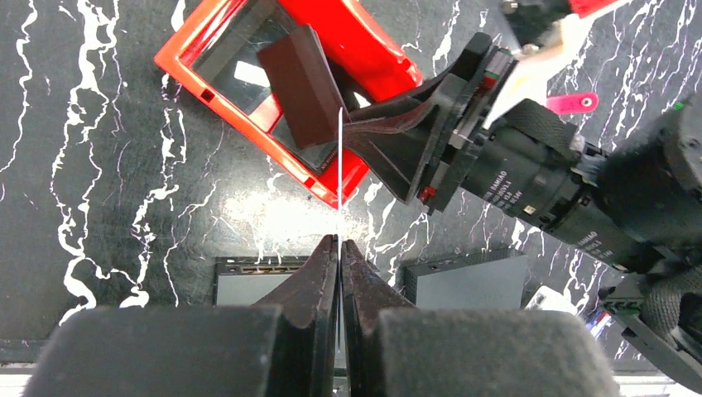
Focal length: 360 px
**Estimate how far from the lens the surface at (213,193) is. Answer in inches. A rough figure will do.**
12

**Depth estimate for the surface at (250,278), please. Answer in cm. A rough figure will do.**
32

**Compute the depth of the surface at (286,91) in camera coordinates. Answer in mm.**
296

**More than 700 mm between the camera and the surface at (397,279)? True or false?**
False

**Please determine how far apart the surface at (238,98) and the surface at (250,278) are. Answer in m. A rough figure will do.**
0.16

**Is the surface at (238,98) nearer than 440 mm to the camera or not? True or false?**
True

